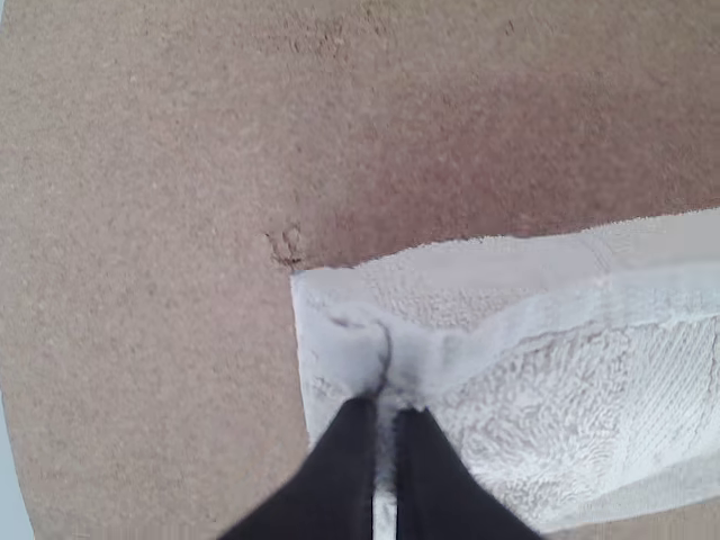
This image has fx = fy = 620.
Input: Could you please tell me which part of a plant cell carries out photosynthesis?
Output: The chloroplast
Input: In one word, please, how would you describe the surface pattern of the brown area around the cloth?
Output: Speckled
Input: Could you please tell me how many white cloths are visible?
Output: Just one
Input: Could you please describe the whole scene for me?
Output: A white, textured cloth that looks like a towel lies on a brown, speckled surface. Dark gripper fingers reach in from the bottom edge, close to a raised fold near the cloth's corner. There are a few small dark marks on the brown surface, and a pale area shows along the left edge of the view.
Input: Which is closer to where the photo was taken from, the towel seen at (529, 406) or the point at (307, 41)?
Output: The towel seen at (529, 406)
